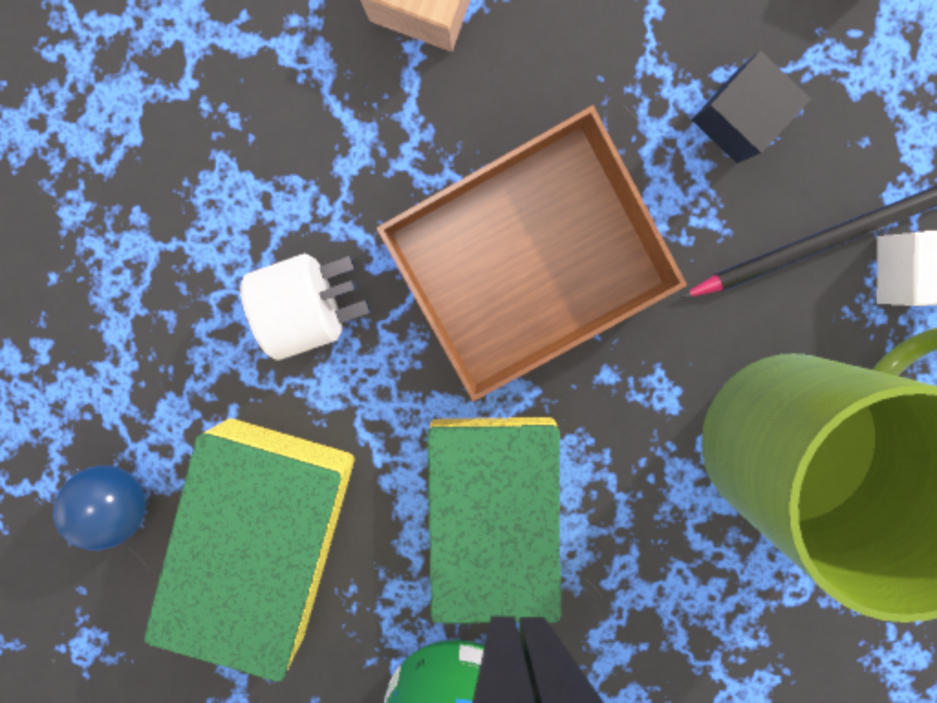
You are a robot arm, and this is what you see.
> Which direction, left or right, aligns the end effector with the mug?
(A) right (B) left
A
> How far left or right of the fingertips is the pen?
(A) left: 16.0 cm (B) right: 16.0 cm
B
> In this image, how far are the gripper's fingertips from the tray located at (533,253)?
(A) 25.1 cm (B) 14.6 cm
A
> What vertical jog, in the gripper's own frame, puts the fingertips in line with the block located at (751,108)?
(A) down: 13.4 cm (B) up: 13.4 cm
B
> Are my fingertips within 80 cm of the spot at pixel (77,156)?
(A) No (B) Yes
B
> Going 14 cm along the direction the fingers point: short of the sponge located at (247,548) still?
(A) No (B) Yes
B
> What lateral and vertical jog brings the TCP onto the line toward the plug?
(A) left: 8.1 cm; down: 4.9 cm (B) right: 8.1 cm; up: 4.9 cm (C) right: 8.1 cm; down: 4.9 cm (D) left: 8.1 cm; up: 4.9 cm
D
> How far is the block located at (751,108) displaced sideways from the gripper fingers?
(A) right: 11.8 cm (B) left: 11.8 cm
A
